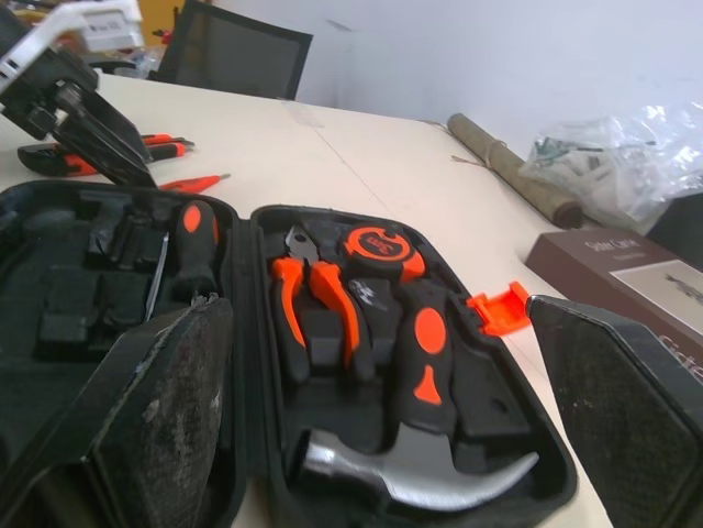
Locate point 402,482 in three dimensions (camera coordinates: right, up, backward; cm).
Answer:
(2.0, -9.1, -18.1)

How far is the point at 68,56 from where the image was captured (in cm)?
29.0

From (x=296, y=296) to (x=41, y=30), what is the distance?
23.4 cm

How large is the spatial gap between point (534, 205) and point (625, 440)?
0.589 m

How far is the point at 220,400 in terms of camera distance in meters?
0.089

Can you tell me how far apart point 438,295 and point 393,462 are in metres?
0.131

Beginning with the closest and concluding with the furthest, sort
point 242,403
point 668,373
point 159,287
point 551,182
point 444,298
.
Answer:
point 668,373
point 242,403
point 159,287
point 444,298
point 551,182

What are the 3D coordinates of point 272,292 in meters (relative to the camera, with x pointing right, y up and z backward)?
(-0.049, -0.016, -0.259)

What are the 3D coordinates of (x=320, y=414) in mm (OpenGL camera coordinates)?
(-17, -71, -204)

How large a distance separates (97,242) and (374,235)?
0.190m

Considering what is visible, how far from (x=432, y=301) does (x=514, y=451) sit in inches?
3.89

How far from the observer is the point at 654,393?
6.1cm

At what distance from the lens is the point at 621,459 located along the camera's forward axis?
67mm

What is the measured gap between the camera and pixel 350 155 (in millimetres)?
596

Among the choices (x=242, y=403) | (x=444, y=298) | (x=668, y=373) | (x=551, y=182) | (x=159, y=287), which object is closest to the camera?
(x=668, y=373)

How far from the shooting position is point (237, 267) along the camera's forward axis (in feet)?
0.859

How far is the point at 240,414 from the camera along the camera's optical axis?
184 millimetres

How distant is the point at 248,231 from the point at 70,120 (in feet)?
0.471

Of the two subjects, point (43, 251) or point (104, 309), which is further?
point (43, 251)

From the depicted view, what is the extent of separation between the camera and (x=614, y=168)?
528mm

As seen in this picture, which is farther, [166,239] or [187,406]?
[166,239]

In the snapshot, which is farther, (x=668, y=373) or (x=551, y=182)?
(x=551, y=182)

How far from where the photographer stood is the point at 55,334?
7.86 inches
